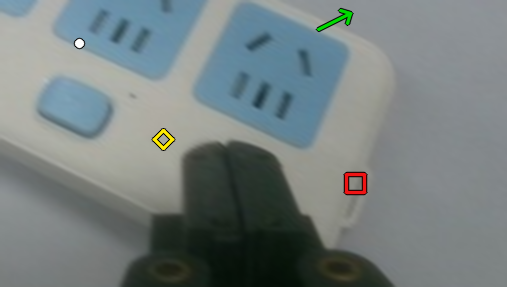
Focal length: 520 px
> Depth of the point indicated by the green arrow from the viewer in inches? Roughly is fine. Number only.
8
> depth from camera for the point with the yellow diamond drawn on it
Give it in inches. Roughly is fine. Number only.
5
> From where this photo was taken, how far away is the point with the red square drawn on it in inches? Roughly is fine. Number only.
6
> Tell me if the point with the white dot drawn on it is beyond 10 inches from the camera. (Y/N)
N
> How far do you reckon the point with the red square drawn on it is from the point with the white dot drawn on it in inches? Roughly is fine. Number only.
3
